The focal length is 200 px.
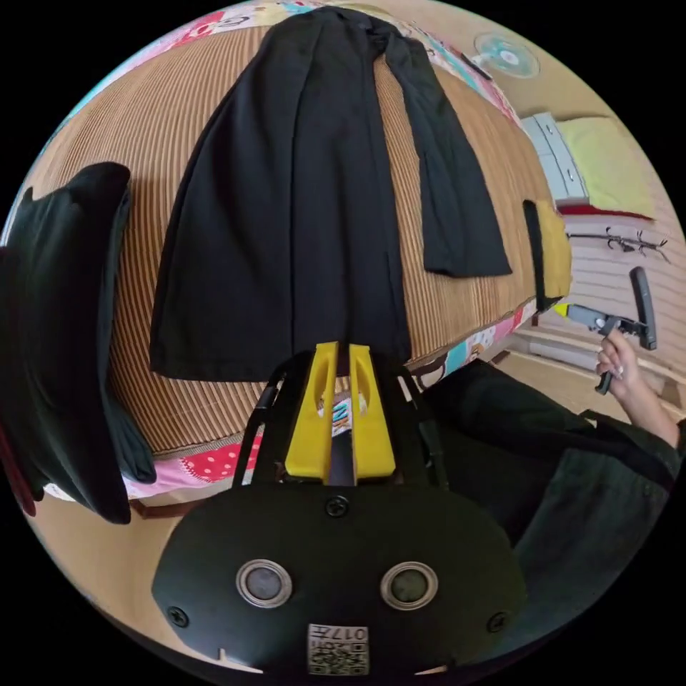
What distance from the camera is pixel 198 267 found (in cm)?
13.5

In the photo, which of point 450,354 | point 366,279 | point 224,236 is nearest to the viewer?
point 224,236

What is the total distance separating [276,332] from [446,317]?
233mm

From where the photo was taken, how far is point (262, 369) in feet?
0.57

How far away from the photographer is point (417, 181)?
0.22 m

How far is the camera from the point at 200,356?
150 mm

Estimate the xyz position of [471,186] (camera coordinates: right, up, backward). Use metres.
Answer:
(0.239, 0.308, -0.258)

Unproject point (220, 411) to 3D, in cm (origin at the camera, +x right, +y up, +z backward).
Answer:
(-12.4, -6.1, -17.0)

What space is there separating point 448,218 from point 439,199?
0.106ft

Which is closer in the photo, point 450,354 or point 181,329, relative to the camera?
point 181,329

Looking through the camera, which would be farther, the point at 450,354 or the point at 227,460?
the point at 450,354

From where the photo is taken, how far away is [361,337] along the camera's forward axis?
0.21 metres

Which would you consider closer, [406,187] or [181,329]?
[181,329]

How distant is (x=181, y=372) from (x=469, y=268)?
0.40 metres

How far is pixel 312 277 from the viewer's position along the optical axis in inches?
6.97

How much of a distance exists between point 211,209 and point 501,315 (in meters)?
0.49

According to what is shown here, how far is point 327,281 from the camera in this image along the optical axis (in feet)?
0.60

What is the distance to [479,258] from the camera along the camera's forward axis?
0.937 ft

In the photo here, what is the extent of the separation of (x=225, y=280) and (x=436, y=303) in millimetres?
254

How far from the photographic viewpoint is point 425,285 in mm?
243

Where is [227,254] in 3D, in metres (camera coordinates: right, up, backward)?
(-0.100, 0.080, -0.142)

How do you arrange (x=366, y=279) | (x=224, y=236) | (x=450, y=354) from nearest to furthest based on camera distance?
(x=224, y=236), (x=366, y=279), (x=450, y=354)

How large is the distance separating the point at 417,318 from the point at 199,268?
24.4 centimetres
